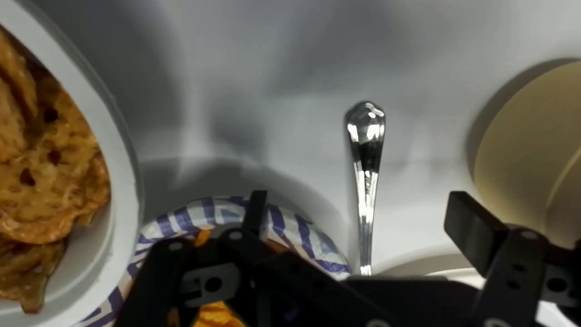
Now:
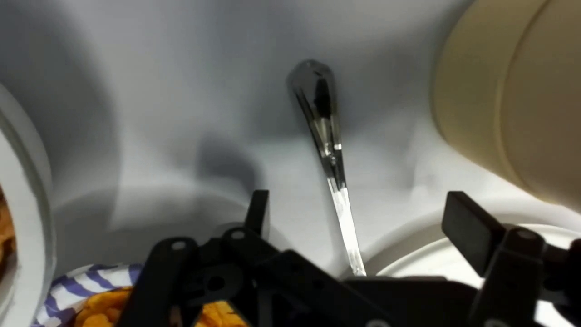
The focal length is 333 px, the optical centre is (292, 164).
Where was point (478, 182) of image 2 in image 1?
hidden
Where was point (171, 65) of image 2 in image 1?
[243, 83]
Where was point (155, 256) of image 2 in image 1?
on the gripper
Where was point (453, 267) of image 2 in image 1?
hidden
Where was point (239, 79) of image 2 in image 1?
[300, 105]
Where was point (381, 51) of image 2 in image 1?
[429, 103]
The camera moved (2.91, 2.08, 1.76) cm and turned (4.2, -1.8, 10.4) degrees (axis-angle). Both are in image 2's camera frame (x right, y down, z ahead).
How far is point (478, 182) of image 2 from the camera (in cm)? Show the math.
Same point in image 1: hidden, so can't triangulate
Estimated depth: about 18.9 cm
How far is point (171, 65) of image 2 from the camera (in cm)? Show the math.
Same point in image 1: (243, 83)
Lens distortion: small
Corrected for the turn = (243, 83) rotated by (-4.2, 1.8, -10.4) degrees = (243, 118)
Parallax in x = 243 - 171 = 72 px
Pixels from centre = 243 - 292 = -49 px
Depth = (focal length * move right - pixels from centre * move ahead) / parallax = (333 * 2.91 - (-49) * 1.76) / 72 = (969.03 - (-86.24)) / 72 = 1055.27 / 72 = 14.7 cm
